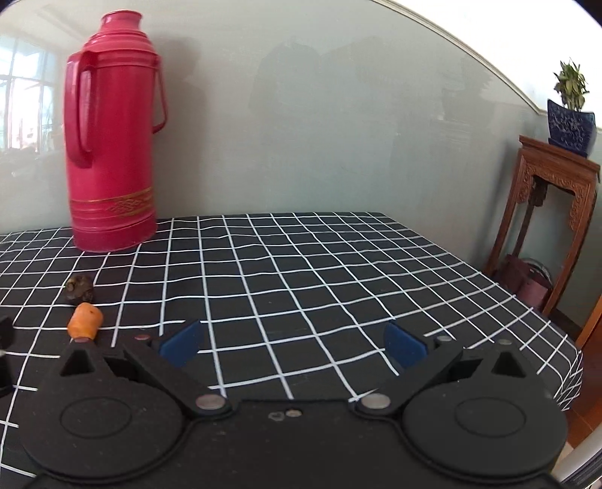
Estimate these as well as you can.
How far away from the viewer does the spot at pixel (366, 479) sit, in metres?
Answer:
0.035
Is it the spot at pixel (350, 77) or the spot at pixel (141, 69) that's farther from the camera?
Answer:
spot at pixel (350, 77)
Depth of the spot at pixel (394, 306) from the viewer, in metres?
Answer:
0.299
